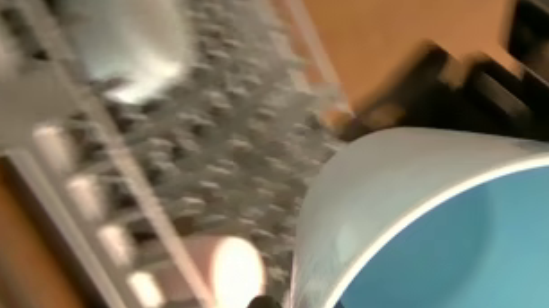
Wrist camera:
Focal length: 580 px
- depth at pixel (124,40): 43.4 centimeters
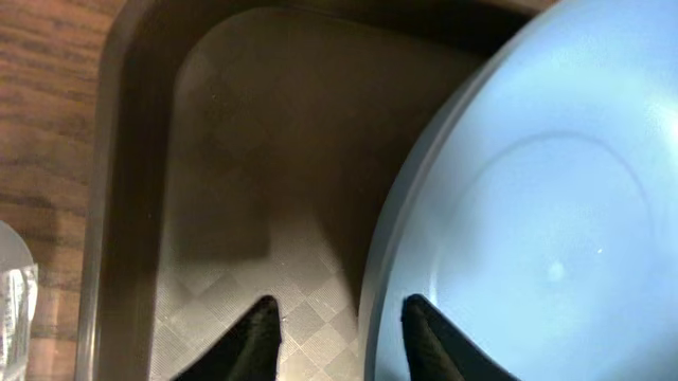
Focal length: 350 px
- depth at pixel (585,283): 14.8 centimeters
